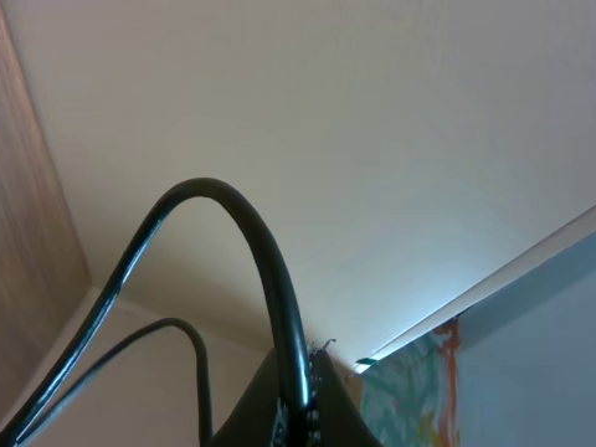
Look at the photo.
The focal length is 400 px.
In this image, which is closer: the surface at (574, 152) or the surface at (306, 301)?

surface at (574, 152)

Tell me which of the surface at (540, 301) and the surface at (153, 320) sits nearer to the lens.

surface at (153, 320)

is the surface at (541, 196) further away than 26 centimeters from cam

Yes

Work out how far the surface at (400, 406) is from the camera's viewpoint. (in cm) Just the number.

215.8

